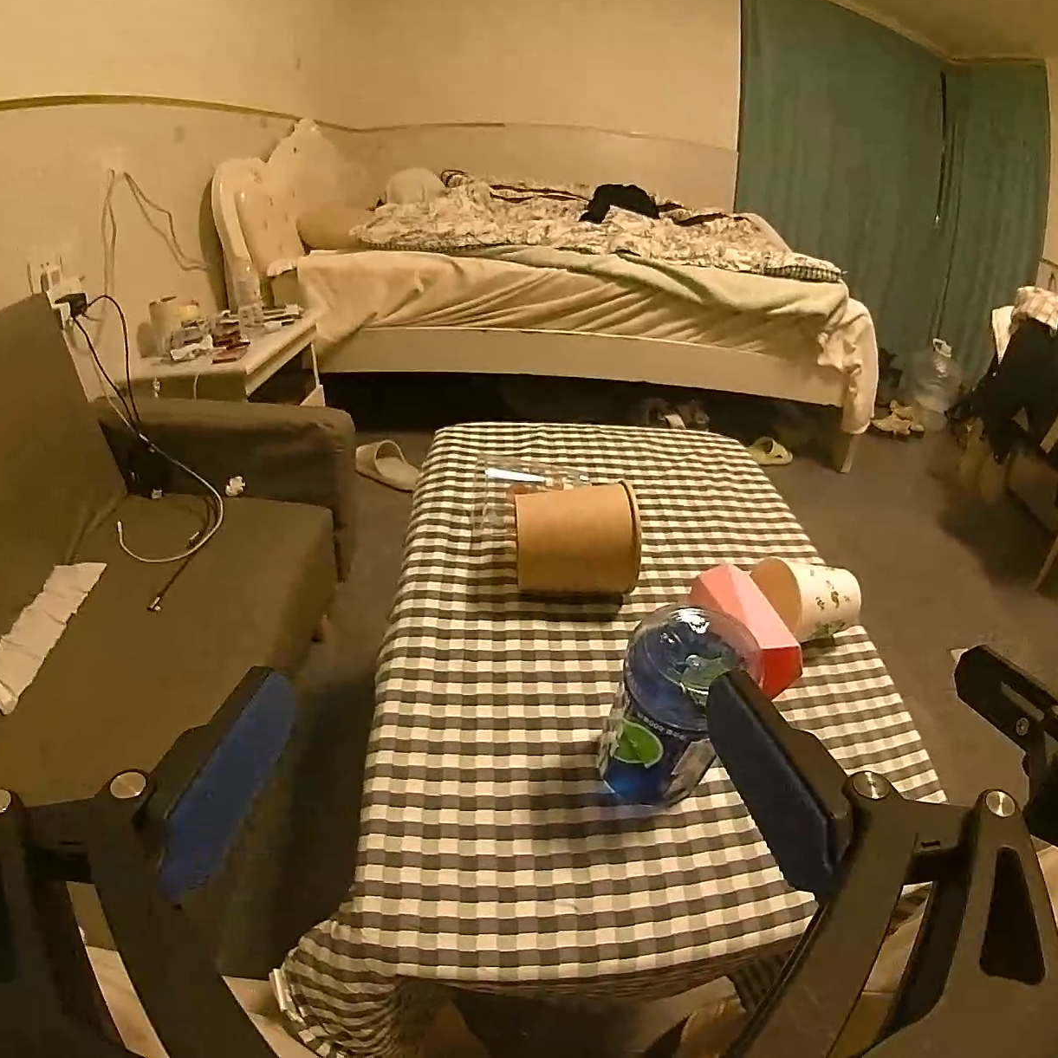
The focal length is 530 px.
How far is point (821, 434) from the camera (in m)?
1.736
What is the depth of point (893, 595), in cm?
112.3
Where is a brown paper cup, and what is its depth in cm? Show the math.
Location: (577, 535)
Edge pixels: (516, 542), (639, 537)
Span in the image = √((639 - 516)² + (542 - 537)²) = 123 px
Physical span ≈ 8.7 cm
Depth = focal length × physical span / span in the image = 530 × 8.7 / 123 = 37.5 cm
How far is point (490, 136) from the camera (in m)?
2.258
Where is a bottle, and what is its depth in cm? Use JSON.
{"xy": [654, 743], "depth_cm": 23.8}
